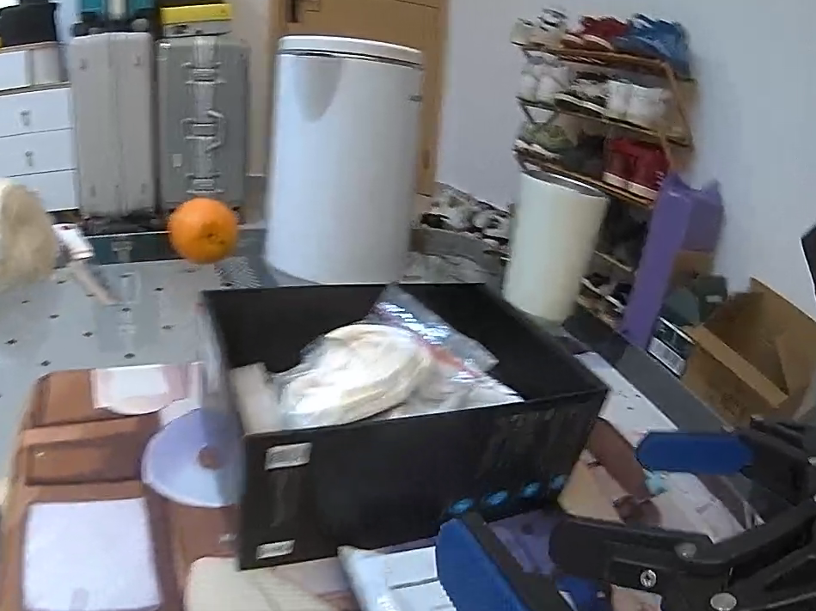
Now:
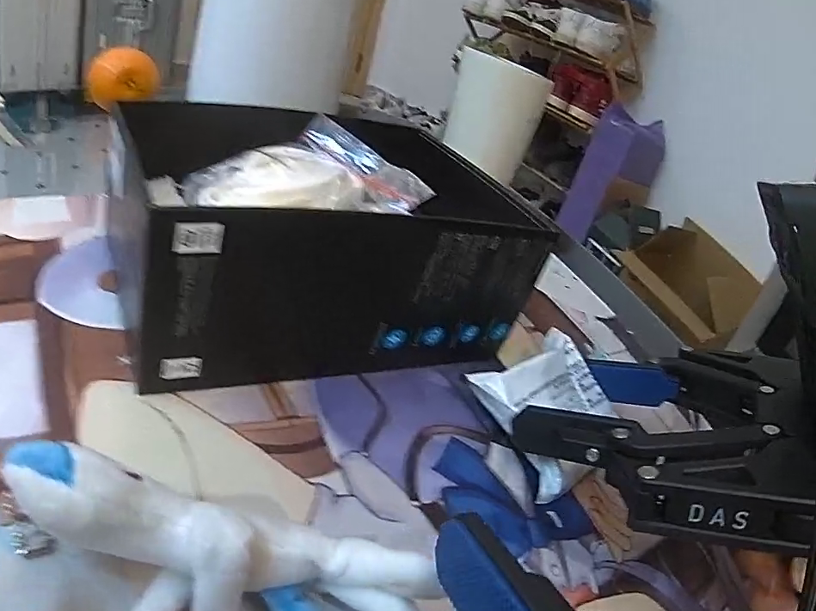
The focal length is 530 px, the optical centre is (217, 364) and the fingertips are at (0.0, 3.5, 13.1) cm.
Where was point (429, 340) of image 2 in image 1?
[493, 502]
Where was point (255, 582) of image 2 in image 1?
out of view
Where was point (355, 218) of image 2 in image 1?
[420, 422]
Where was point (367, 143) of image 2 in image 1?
[434, 310]
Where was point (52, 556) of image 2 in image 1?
out of view
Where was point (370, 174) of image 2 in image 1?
[438, 345]
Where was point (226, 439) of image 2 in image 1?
[315, 609]
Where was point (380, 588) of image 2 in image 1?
out of view
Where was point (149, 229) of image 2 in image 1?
[245, 449]
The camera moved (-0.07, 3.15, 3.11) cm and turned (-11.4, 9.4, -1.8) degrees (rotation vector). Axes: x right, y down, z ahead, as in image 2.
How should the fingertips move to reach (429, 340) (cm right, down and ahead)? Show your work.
In image 1: (493, 502)
Lens distortion: too large to triangulate
Depth by eye: about 21.0 cm
Right of the camera: about 8.9 cm
Down from the camera: about -1.0 cm
From the fingertips = (right, down, depth) - fingertips = (8.9, -1.0, 21.0) - (0.0, 3.5, 13.1) = (8.9, -4.5, 7.9) cm
Between the fingers? no
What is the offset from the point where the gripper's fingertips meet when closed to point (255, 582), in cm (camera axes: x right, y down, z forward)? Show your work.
In image 1: out of view, so can't triangulate
Depth by eye: about 11.9 cm
Right of the camera: about 0.9 cm
Down from the camera: about 5.2 cm
From the fingertips = (right, down, depth) - fingertips = (0.9, 5.2, 11.9) - (0.0, 3.5, 13.1) = (0.9, 1.7, -1.2) cm
Between the fingers? maybe
